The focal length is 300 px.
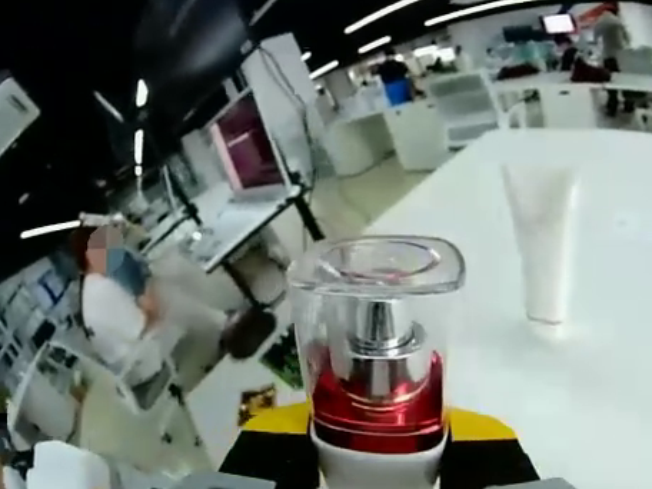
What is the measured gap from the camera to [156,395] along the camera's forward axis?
1.152m

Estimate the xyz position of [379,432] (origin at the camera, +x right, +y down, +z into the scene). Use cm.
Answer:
(1.2, 4.8, 6.6)

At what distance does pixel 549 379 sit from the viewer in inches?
7.92

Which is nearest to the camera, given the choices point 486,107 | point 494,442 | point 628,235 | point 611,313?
point 494,442

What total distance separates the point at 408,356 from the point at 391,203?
98.82 inches

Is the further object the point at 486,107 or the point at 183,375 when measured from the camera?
the point at 486,107

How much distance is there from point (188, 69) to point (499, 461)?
746 millimetres

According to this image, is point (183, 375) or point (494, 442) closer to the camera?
point (494, 442)

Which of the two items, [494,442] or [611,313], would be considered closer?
[494,442]

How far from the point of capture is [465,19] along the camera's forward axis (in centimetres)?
319.2

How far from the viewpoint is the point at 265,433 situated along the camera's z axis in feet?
0.252

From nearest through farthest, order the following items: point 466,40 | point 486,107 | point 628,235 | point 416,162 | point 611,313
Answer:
1. point 611,313
2. point 628,235
3. point 486,107
4. point 416,162
5. point 466,40

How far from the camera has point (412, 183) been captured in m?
2.678

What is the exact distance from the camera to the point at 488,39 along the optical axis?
3.175m

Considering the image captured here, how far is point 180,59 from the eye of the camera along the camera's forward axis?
52.8cm

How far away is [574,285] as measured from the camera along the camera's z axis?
266 millimetres

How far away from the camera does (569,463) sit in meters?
0.129

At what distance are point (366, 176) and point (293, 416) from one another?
347.3 cm

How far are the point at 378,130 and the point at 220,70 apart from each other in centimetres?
321.3

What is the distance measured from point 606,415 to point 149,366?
1537mm

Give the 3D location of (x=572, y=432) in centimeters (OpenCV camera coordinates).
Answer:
(19.4, 15.3, 14.8)

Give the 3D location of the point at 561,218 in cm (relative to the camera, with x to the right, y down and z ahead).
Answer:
(16.6, -2.3, 17.0)

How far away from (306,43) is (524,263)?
4760mm
